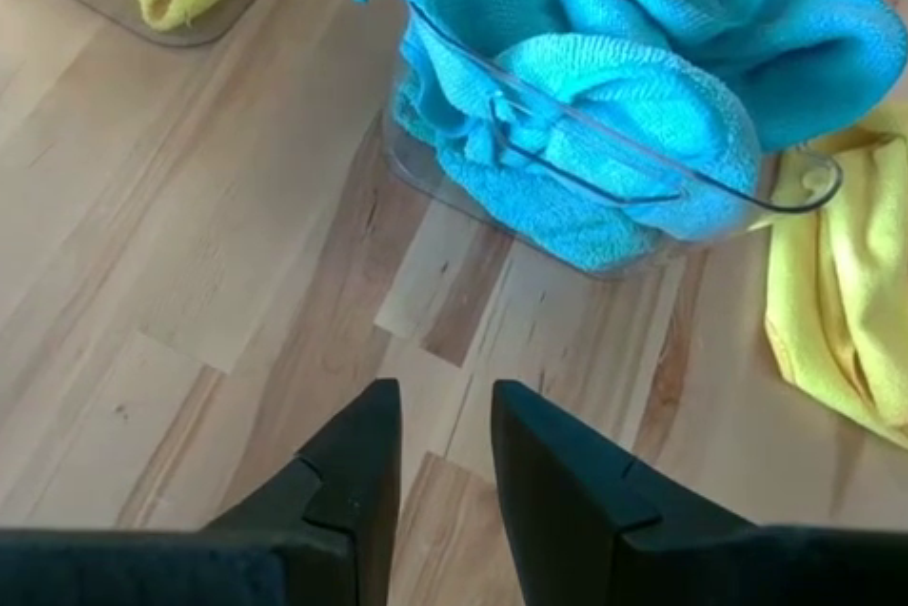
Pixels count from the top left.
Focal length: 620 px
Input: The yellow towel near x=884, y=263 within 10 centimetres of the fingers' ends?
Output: no
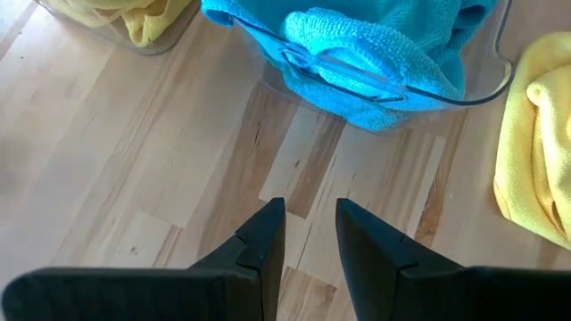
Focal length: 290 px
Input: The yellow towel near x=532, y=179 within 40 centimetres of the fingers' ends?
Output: yes
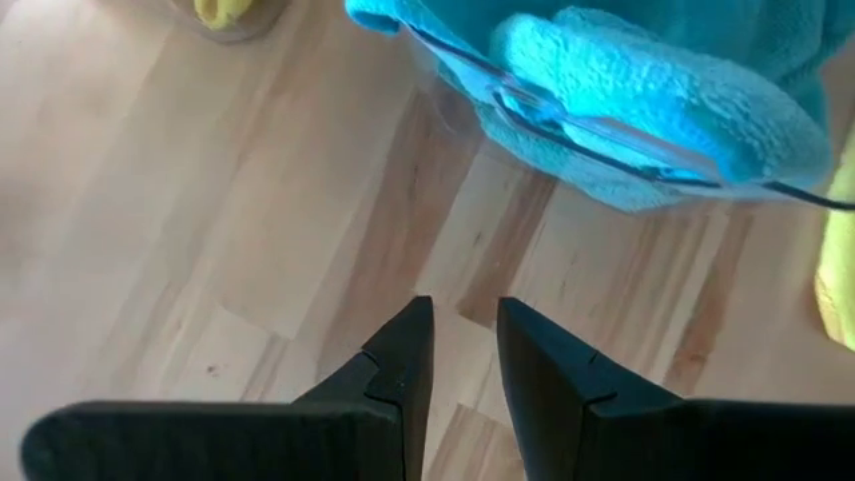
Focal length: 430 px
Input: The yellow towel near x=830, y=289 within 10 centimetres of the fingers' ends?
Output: no
